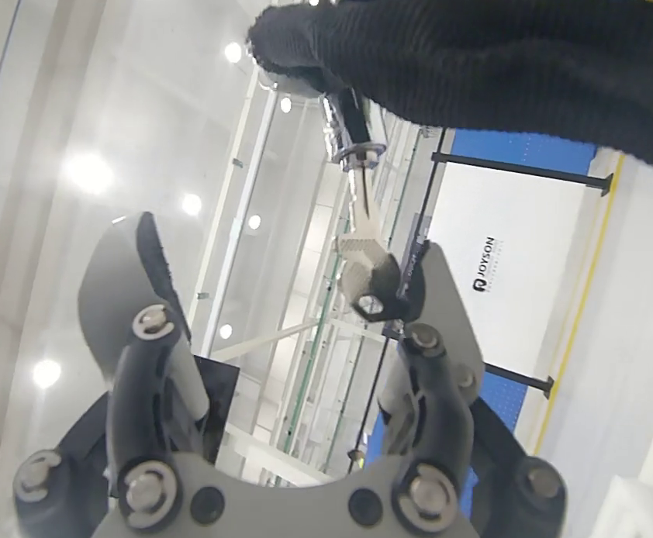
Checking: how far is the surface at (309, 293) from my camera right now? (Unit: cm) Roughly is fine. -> 553 cm.
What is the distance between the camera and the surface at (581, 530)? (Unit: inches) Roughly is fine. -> 68 in.
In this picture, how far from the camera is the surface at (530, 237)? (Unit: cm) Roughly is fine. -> 268 cm.
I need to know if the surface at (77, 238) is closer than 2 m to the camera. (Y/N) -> N.
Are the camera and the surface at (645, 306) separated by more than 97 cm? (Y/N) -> Y.
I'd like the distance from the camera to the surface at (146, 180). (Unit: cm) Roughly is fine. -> 323 cm.
